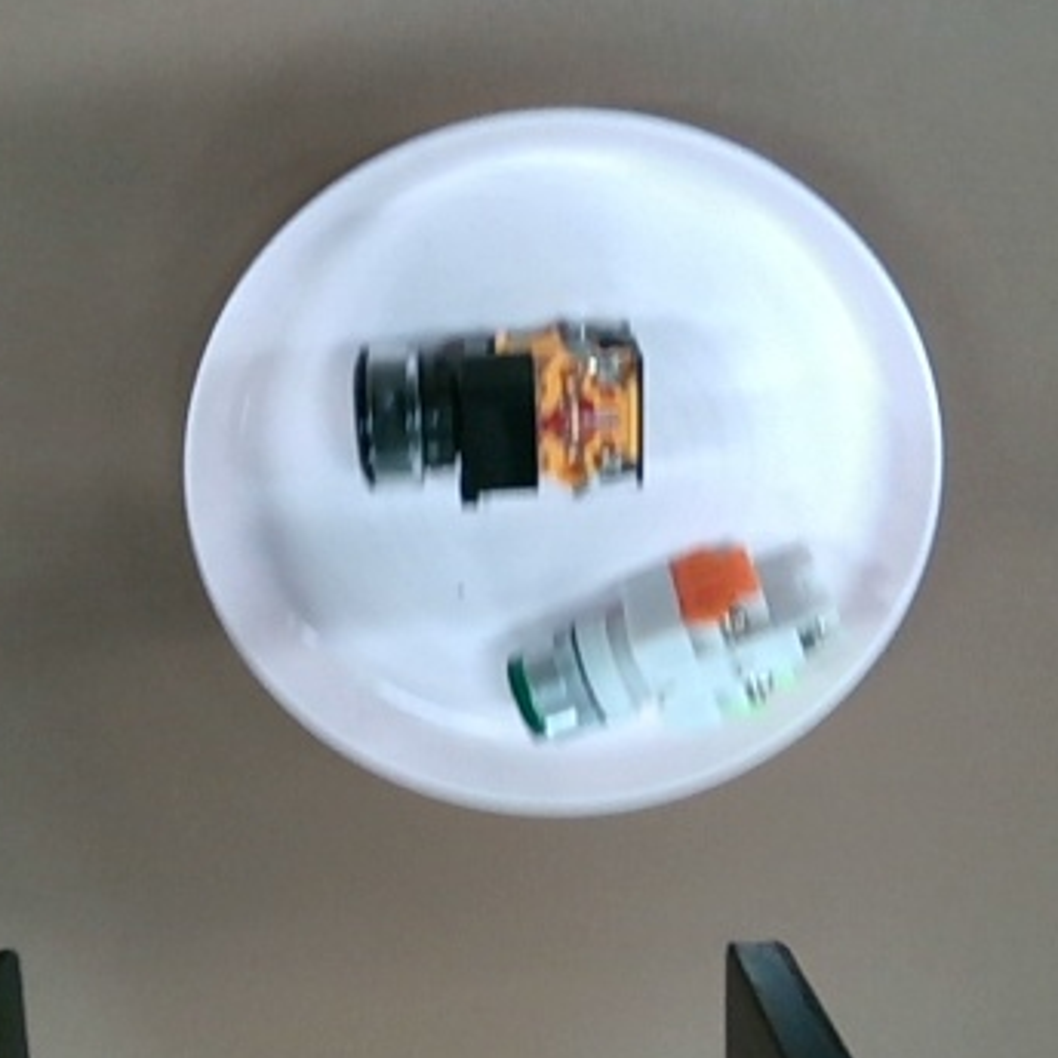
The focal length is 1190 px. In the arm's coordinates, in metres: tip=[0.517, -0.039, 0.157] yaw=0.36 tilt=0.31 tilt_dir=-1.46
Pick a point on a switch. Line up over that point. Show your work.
Switch: at (499, 410)
Going straight down, the gripper lands at: (451, 512)
Error right in the image: about 0.013 m
Error up in the image: about 0.037 m
Image right, in the arm's axes = (cos(yaw), sin(yaw)) = (cos(0.36), sin(0.36)) = (0.936, 0.352)
Image up, in the arm's axes = (-sin(yaw), cos(yaw)) = (-0.352, 0.936)
Move = error right * image right + error up * image up = 0.013 * (0.936, 0.352) + 0.037 * (-0.352, 0.936) = (-0.001, 0.039) m
Goal = tip + move = (0.517, -0.039) + (-0.001, 0.039) = (0.516, 0.000) m
Distance to move = sqrt((-0.001)^2 + 0.039^2) = 0.039 m
Lined up already (within 0.02 m)? 0.039 >= 0.02, so no
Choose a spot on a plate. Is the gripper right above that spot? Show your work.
Plate: at (358, 256)
Going straight down, the gripper lands at: (451, 512)
Error right in the image: about -0.022 m
Error up in the image: about 0.067 m
Image right, in the arm's axes = (cos(yaw), sin(yaw)) = (cos(0.36), sin(0.36)) = (0.936, 0.352)
Image up, in the arm's axes = (-sin(yaw), cos(yaw)) = (-0.352, 0.936)
Move = error right * image right + error up * image up = -0.022 * (0.936, 0.352) + 0.067 * (-0.352, 0.936) = (-0.044, 0.055) m
Goal = tip + move = (0.517, -0.039) + (-0.044, 0.055) = (0.473, 0.016) m
Distance to move = sqrt((-0.044)^2 + 0.055^2) = 0.070 m
Lined up (within 0.02 m)? 0.070 >= 0.02, so no
